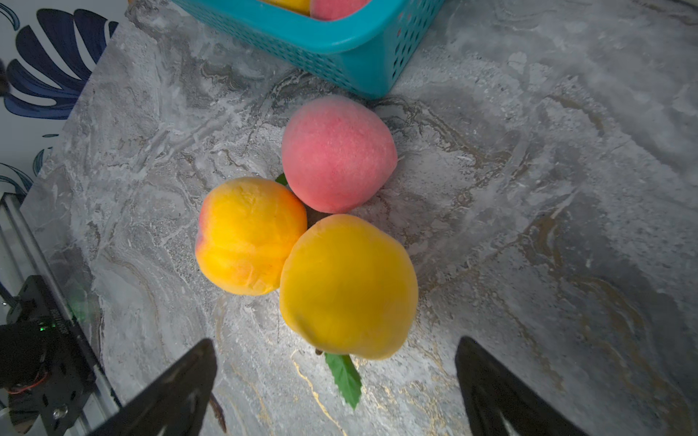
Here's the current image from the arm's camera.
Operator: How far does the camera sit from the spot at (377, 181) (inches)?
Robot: About 6 inches from the camera.
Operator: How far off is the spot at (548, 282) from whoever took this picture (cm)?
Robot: It's 15 centimetres away.
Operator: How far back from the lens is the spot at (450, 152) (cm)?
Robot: 18 centimetres.
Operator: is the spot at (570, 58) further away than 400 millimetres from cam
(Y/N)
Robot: N
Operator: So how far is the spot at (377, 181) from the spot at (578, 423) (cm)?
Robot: Best guess: 17 centimetres.
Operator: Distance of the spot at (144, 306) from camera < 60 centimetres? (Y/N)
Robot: Y
